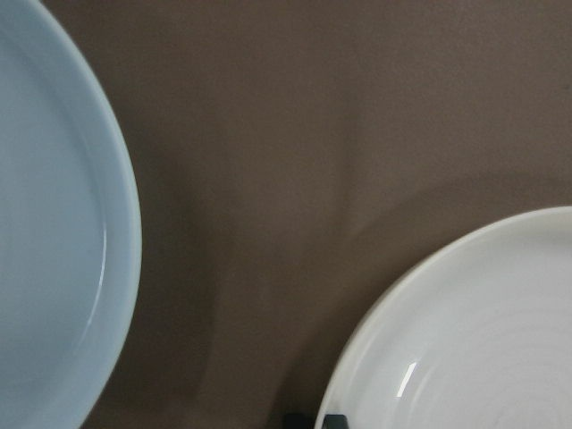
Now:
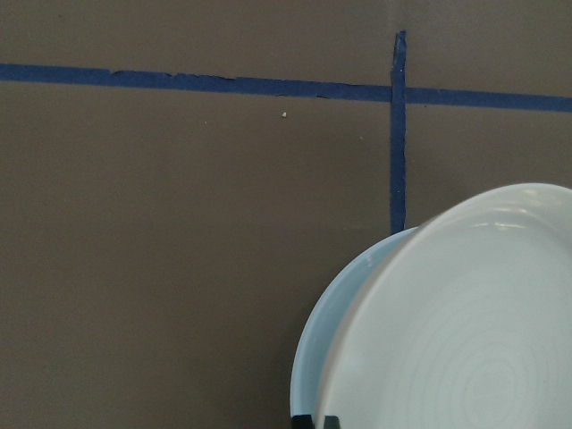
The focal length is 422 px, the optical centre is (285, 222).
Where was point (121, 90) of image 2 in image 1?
out of view
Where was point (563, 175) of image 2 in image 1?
out of view
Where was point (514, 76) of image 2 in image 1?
out of view
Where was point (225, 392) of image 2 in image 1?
out of view
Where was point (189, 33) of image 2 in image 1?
out of view
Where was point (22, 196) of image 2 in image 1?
out of view
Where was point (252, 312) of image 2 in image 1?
out of view
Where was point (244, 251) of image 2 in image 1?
out of view
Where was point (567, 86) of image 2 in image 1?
out of view
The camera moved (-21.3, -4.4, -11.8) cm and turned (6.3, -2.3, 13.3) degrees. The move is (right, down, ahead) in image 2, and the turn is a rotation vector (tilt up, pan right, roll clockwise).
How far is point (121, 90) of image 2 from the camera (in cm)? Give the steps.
In image 1: out of view, so can't triangulate
Estimated depth ≈ 23.5 cm
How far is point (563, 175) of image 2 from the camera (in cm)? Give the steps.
In image 1: out of view, so can't triangulate
Estimated depth ≈ 26.3 cm
